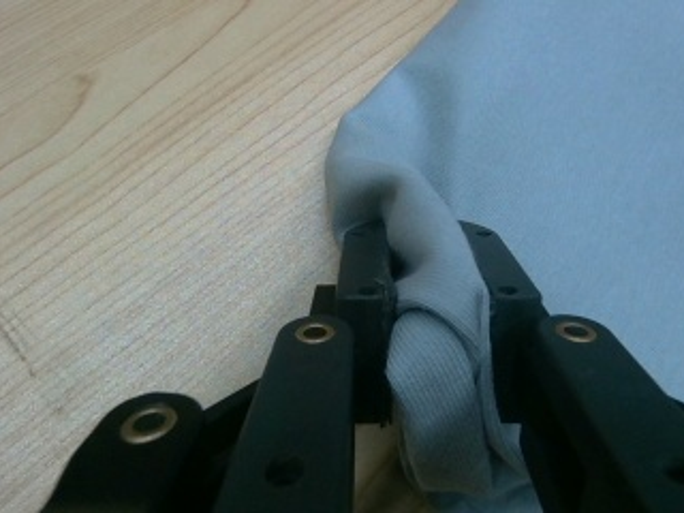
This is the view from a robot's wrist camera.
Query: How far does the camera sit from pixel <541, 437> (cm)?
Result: 6.7 centimetres
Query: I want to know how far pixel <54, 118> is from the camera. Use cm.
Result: 13.3 centimetres
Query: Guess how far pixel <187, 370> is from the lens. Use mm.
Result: 104 millimetres
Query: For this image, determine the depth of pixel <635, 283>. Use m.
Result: 0.100 metres
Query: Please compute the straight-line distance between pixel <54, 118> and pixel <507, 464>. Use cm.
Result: 14.2 centimetres
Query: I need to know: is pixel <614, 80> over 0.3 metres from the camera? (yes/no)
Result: no
